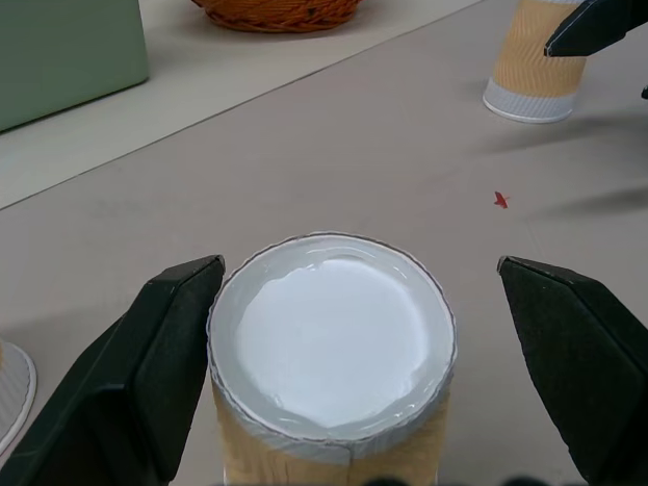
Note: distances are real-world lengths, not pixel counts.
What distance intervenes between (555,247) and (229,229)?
0.168 m

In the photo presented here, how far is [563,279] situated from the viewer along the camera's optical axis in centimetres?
7.6

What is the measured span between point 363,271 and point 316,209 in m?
0.144

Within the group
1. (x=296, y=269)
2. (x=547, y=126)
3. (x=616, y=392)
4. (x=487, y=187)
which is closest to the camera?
(x=616, y=392)

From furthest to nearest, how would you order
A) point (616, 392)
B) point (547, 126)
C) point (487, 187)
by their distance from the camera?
1. point (547, 126)
2. point (487, 187)
3. point (616, 392)

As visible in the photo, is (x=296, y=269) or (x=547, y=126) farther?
(x=547, y=126)

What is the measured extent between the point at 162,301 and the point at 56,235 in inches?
7.26

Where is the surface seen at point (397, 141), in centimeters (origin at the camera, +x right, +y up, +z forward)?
(5.0, 7.0, 28.1)

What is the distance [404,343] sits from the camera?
77 millimetres

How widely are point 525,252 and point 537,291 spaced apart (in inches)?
5.22

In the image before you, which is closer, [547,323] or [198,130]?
[547,323]

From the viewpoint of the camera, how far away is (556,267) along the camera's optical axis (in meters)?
0.084

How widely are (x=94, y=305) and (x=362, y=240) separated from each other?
14.7 centimetres

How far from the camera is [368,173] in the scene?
25.4 centimetres

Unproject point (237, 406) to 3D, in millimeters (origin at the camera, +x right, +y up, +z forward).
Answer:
(-14, -26, 66)

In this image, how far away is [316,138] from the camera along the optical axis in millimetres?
285

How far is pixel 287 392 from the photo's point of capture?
6.8 centimetres

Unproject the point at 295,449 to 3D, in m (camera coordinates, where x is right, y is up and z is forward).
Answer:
(-0.004, -0.032, 0.063)

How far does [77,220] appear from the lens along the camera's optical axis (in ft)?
0.744

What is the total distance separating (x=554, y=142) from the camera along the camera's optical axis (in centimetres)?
27.7

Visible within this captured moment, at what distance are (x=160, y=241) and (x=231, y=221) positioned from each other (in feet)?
0.124

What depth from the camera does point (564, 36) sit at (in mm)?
213
